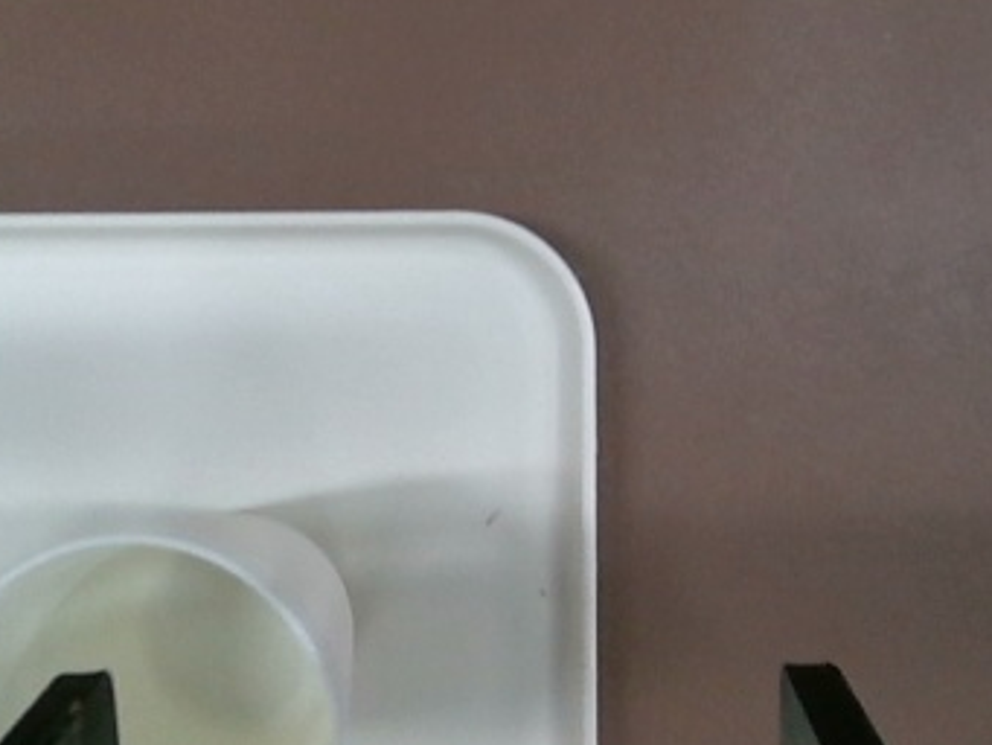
Q: Looking at this photo, which direction (right or left) should the gripper shift to line up with the cup located at [213, 618]?
A: left
Q: Does forward motion of 60 millimetres put the gripper's fingertips on the near side of the point level with the cup located at [213, 618]?
A: yes
